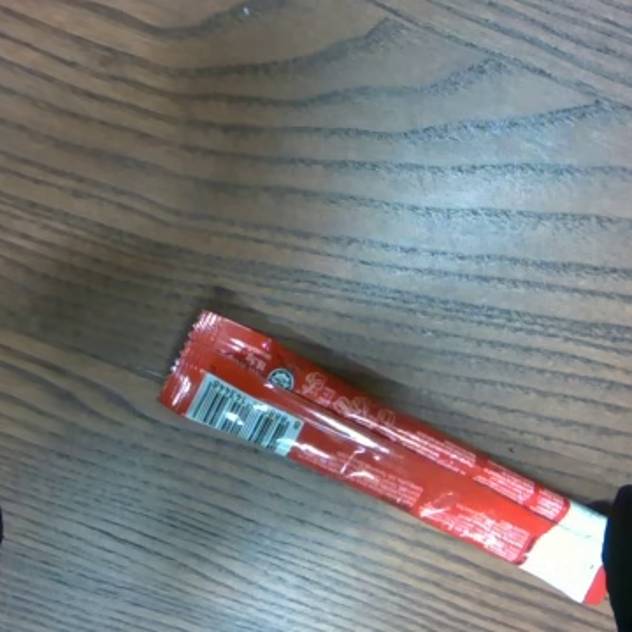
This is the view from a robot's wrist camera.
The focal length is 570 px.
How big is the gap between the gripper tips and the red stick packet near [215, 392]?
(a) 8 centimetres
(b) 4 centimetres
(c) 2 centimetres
a
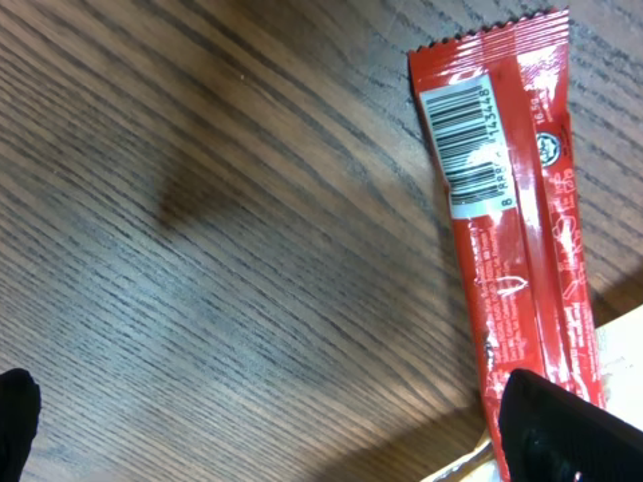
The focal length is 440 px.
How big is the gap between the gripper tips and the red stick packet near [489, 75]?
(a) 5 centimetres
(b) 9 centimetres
b
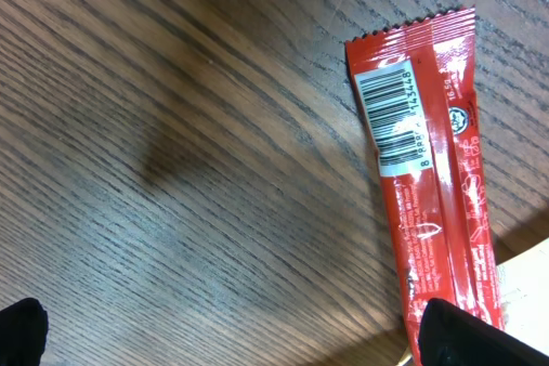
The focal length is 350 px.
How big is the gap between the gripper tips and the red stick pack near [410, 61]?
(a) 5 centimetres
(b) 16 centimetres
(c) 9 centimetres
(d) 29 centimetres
c
